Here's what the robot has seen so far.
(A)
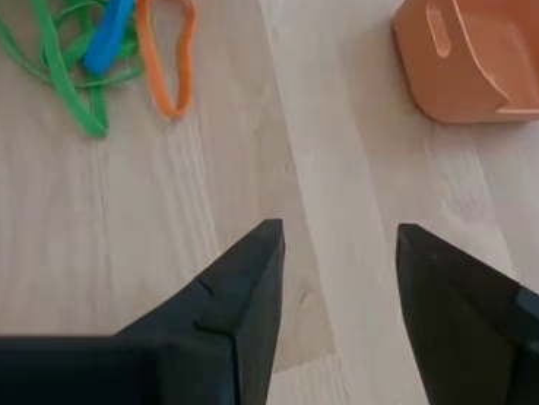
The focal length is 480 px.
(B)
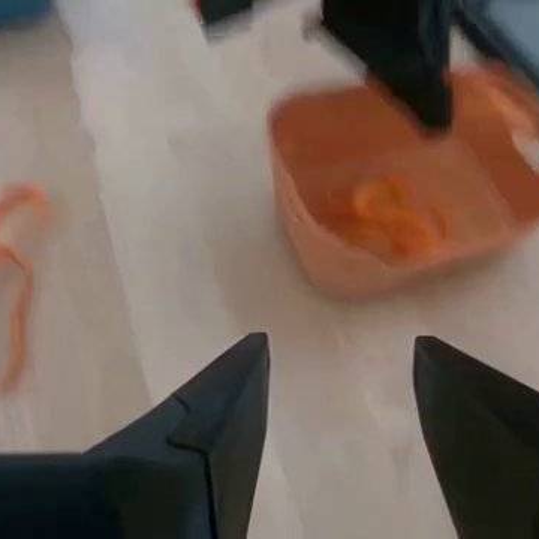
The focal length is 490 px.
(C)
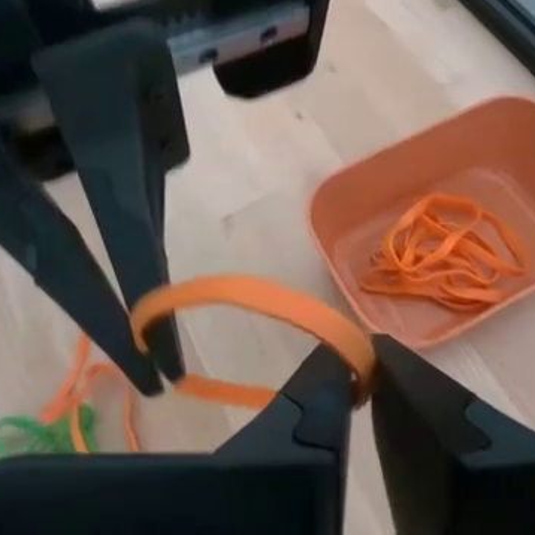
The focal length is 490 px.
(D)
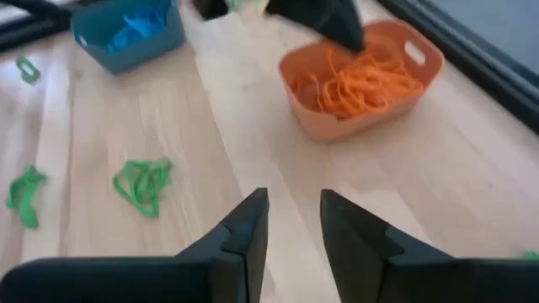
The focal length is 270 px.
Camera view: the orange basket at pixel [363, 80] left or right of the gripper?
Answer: right
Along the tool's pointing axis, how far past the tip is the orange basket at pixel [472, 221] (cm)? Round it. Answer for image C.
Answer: 19 cm
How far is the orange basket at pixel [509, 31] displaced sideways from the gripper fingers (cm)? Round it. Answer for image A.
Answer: right: 15 cm
